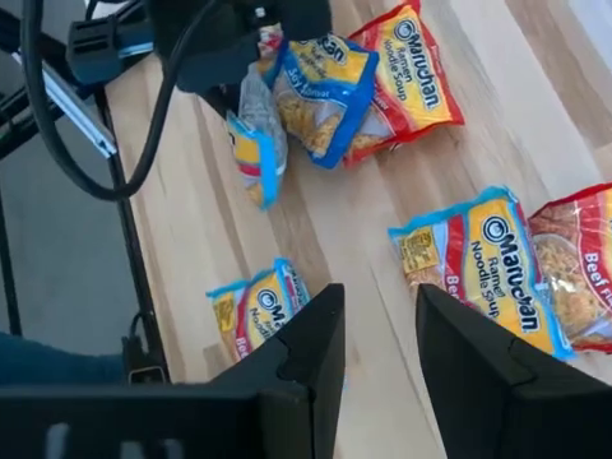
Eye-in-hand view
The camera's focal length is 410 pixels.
**Question:** Should I advise someone starting from the beef packet near (606, 240) to search to the left in the image for the red maruchan packet near (416, 107)?
**Answer:** yes

**Question:** If the image's left-right axis were reversed, which side of the red maruchan packet near (416, 107) would the beef packet near (606, 240) be on: right or left?
**Answer:** left

